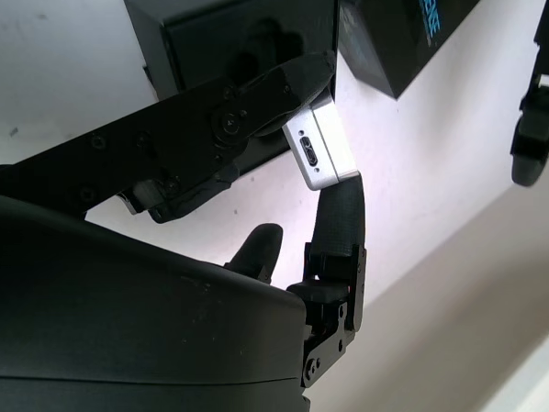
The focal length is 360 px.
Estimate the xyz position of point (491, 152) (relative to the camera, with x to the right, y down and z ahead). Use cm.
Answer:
(36.8, -9.0, 60.5)

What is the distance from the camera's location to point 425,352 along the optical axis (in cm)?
66.7

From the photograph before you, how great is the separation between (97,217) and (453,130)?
419 mm

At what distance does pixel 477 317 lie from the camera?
2.290 feet

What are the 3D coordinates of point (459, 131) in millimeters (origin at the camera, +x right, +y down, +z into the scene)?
(240, -96, 464)

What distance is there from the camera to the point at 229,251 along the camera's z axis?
0.996 ft

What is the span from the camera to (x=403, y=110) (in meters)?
0.35

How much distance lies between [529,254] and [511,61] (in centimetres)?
49.8

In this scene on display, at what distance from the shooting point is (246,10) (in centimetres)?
13.9

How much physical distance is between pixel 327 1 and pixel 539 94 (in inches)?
6.35

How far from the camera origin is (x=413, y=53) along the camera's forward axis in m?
0.22

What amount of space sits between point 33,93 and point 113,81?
32 millimetres

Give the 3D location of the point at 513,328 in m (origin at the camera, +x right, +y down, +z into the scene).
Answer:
(0.458, 0.234, 0.682)

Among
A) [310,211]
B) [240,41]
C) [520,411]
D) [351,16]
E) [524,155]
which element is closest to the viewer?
[240,41]

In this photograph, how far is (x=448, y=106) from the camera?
1.320 ft

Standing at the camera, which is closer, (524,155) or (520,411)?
(524,155)

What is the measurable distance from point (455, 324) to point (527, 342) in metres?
0.13

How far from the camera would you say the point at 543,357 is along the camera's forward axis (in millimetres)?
644

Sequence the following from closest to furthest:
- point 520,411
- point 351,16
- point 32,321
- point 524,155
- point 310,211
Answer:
point 32,321
point 351,16
point 524,155
point 310,211
point 520,411

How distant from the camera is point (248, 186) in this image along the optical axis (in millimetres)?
267

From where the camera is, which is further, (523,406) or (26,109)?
(523,406)

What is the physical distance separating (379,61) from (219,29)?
0.12 m

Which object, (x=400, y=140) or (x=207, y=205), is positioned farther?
(x=400, y=140)
